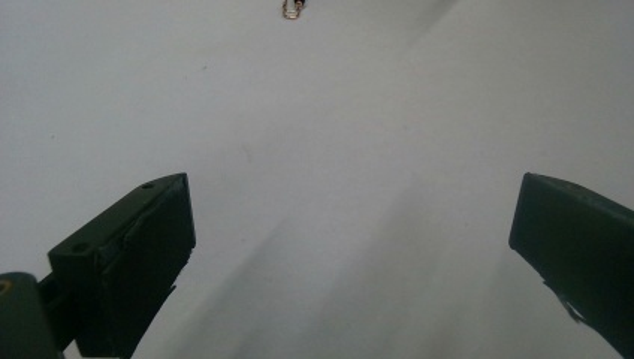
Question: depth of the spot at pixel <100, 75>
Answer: It's 178 mm away.

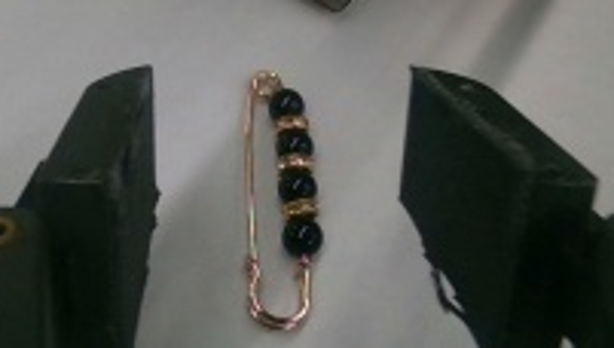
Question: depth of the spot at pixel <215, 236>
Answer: It's 127 mm away.

